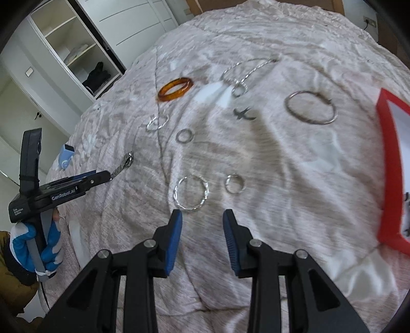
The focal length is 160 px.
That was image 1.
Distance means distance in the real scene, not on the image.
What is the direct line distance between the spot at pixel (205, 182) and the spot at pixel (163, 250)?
Just about 9.4 cm.
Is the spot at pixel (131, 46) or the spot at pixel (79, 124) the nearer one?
The spot at pixel (79, 124) is closer to the camera.
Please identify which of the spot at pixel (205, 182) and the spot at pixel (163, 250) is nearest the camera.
Closer: the spot at pixel (163, 250)
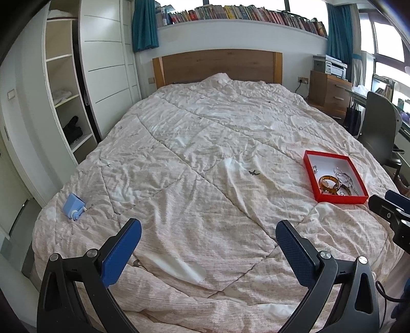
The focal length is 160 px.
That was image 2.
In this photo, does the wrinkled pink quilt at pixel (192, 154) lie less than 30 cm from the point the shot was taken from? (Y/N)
N.
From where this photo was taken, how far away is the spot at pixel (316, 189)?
About 36.1 cm.
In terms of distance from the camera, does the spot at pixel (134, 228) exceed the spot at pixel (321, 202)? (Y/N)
N.
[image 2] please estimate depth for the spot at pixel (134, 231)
Looks like 9.7 cm.
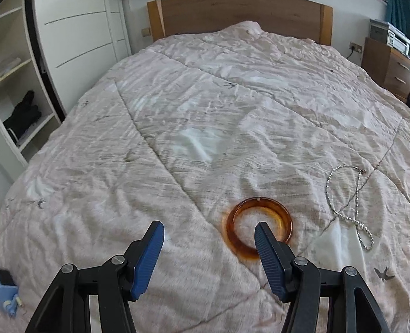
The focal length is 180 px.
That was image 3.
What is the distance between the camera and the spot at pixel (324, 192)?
Approximately 20.4 cm.
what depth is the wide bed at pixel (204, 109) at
It's 36.6 cm away.
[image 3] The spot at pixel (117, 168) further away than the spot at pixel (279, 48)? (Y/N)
N.
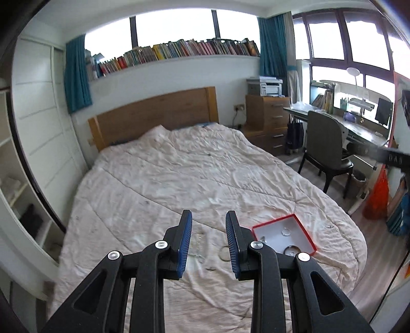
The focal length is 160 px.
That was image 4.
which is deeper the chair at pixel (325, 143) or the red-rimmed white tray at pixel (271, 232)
I'd go with the chair.
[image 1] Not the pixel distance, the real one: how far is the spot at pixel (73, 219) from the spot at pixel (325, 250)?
Looks like 38.1 cm.
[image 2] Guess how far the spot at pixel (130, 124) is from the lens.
I'd estimate 89.9 cm.
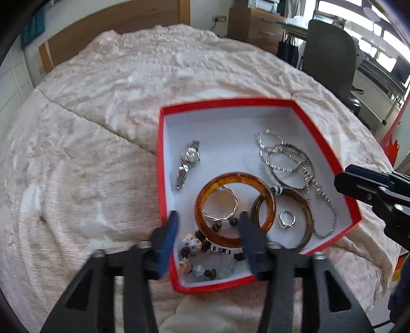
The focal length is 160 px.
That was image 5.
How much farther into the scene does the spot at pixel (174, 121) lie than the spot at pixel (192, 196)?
About 4.5 cm further away.
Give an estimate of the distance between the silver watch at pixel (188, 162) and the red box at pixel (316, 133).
It's about 18.2 cm.
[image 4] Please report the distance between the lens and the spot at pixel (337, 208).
Somewhere near 58.3 cm.
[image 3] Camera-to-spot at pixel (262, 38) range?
It's roughly 84.6 cm from the lens.
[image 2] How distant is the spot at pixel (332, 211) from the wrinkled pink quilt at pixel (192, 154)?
Roughly 48.1 cm.
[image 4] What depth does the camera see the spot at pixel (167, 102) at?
Around 164.5 cm.
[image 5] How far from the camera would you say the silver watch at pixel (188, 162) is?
Depth: 18.2 cm.
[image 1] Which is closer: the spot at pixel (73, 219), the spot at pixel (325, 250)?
the spot at pixel (325, 250)
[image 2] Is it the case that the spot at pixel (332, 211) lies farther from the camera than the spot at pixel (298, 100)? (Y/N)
N.
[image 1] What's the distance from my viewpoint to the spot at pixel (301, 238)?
It's 9.7 cm away.
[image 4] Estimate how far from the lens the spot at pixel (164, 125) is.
Roughly 174.4 cm.
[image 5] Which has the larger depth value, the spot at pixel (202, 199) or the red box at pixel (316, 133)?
the red box at pixel (316, 133)
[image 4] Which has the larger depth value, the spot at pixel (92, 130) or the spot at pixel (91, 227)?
The spot at pixel (92, 130) sits farther back.
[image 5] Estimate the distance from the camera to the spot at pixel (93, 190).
It's 15.1 cm away.
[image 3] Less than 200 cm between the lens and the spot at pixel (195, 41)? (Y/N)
Y.
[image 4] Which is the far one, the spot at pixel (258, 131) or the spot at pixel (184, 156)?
That would be the spot at pixel (258, 131).
